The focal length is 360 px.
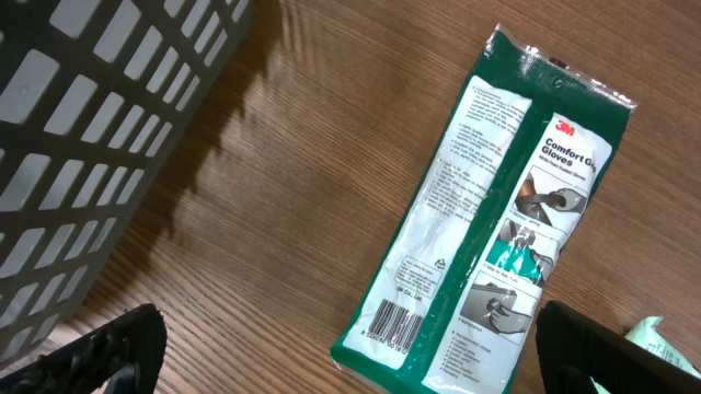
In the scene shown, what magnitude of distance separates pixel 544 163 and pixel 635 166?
0.090 metres

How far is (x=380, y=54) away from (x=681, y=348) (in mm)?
351

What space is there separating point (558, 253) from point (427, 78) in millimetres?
176

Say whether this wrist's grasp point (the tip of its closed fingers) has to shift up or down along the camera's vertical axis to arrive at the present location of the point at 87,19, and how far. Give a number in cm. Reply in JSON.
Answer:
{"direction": "up", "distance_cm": 10.4}

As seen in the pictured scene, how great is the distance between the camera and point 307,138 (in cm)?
29.1

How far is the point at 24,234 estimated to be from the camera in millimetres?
174

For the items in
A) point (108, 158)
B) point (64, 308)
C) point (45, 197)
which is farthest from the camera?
point (64, 308)

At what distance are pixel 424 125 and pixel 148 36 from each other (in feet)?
0.662

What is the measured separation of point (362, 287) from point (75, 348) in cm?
23.2

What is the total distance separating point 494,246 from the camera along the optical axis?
280 mm

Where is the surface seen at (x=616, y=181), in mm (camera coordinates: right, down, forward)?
(224, -14, 299)

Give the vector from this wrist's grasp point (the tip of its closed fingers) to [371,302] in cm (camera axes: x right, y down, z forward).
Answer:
(1.6, 4.5, 17.3)

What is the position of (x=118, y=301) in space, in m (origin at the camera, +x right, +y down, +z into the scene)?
(-0.185, 0.082, 0.279)

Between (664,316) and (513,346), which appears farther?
(664,316)

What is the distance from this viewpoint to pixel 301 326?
11.15 inches

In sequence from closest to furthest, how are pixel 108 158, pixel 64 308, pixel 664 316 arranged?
pixel 108 158 → pixel 64 308 → pixel 664 316

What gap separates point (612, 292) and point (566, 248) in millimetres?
53

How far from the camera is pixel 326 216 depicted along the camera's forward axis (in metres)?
0.288

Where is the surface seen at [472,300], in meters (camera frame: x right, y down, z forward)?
(0.094, 0.080, 0.278)

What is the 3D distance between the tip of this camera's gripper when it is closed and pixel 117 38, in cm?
16.3

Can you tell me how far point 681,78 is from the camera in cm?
30.7

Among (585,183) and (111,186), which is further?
(585,183)

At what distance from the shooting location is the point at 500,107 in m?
0.285

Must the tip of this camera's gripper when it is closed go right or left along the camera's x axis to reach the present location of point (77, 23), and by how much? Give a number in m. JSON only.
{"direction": "left", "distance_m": 0.105}

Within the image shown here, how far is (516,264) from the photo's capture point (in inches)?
10.92

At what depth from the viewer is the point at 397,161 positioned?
0.293 metres
